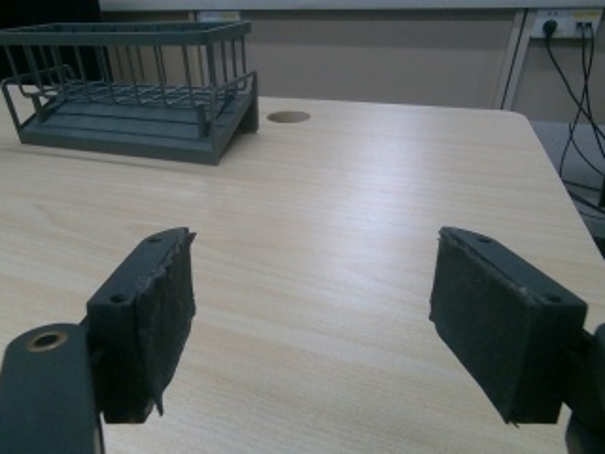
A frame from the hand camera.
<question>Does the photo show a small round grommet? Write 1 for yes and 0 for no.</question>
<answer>1</answer>
